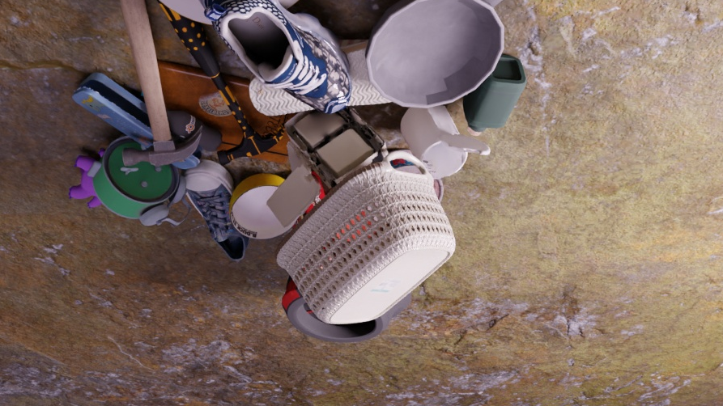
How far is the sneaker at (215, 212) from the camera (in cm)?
127.6
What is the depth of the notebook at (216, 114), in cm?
112.9
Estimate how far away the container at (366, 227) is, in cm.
103.8
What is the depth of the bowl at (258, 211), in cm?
124.3
